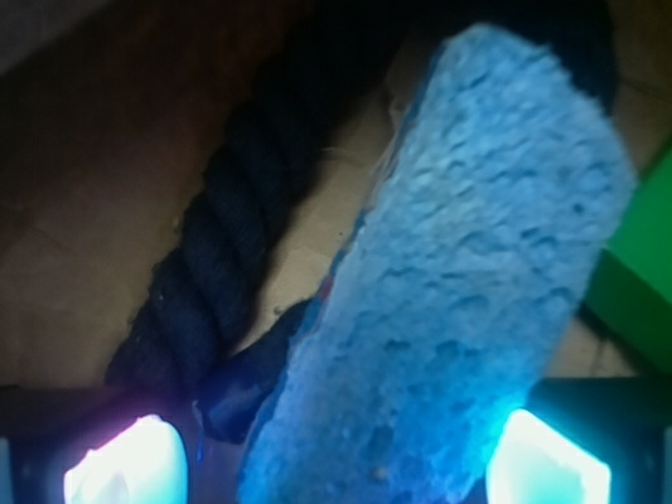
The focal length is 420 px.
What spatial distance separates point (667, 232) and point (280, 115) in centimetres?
6.7

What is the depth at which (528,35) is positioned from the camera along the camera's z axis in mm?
75

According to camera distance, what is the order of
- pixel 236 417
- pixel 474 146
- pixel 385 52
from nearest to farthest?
pixel 474 146, pixel 236 417, pixel 385 52

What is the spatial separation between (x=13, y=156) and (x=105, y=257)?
2.1 centimetres

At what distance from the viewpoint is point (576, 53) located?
0.072m

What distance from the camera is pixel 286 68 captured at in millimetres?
77

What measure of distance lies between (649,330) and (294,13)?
8.4cm

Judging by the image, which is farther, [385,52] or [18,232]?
[385,52]

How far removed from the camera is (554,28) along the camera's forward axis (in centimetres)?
7.4

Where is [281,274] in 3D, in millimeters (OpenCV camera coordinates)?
(-10, 4, 79)

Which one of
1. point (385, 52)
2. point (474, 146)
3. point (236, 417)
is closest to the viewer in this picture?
point (474, 146)

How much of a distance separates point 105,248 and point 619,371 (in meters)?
0.096

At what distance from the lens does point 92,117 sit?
6.5 centimetres

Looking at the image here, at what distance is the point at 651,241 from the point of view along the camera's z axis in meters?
0.062

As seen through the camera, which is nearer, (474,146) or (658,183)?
(474,146)

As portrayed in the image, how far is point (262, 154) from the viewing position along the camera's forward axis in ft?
0.243

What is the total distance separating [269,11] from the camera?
0.255ft

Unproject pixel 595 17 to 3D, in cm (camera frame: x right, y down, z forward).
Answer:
(4.7, -4.3, 7.3)

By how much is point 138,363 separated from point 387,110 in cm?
6.8

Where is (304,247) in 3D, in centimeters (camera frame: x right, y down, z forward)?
(-0.6, -0.1, 8.0)

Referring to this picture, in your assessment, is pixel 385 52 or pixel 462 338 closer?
pixel 462 338

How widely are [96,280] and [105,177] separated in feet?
0.058

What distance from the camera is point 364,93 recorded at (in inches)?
3.43
